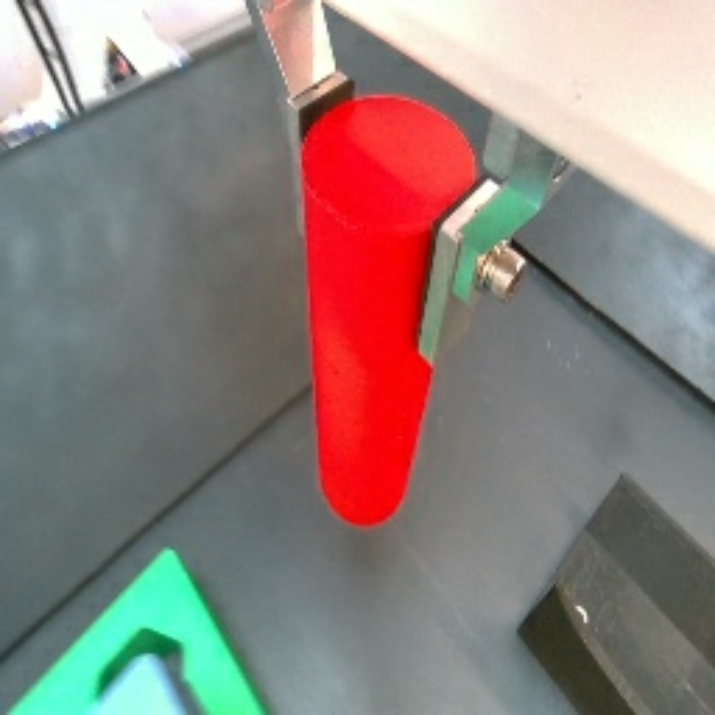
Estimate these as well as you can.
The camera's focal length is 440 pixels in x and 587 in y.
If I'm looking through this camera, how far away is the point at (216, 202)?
From where the picture was taken, the point at (216, 202) is about 33.5 centimeters away.

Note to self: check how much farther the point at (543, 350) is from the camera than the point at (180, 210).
Measured from the camera, the point at (543, 350) sits behind the point at (180, 210) by 7.2 centimeters.

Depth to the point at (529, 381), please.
The point at (529, 381) is at a depth of 38.2 centimeters.

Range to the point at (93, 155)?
In camera coordinates, the point at (93, 155) has a depth of 29.8 centimeters.

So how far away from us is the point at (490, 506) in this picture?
The point at (490, 506) appears at a camera distance of 33.0 centimeters.

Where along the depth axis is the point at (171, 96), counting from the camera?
The point at (171, 96) lies at roughly 31.9 centimeters from the camera.

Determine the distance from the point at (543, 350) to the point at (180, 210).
Measured in 3D, the distance from the point at (543, 350) to the point at (180, 210) is 32.0 centimeters.

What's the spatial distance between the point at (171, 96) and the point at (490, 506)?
In the real scene, the point at (171, 96) and the point at (490, 506) are separated by 33.0 centimeters, point to point.

